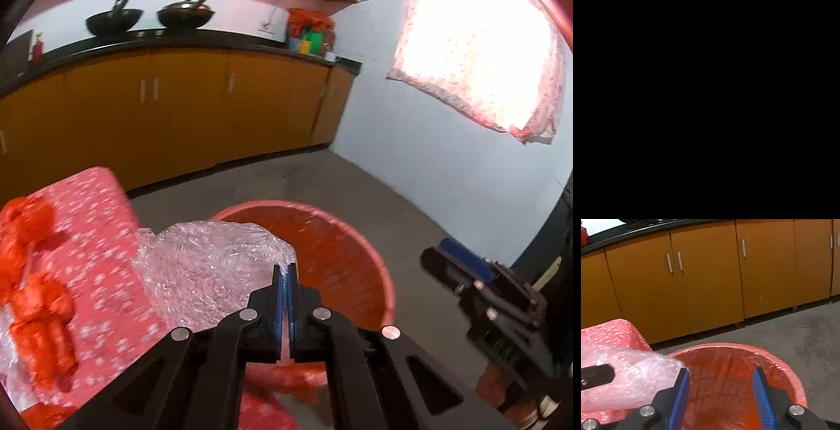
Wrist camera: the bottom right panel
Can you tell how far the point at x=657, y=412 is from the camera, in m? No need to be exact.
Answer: 0.08 meters
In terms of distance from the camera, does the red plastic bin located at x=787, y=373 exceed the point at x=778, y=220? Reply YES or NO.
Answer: NO
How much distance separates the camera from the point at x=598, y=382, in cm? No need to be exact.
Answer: 16 centimeters
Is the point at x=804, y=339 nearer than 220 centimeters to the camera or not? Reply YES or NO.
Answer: YES
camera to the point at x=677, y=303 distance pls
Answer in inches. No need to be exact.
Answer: 46 inches
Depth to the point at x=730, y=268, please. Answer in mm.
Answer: 1143 millimeters
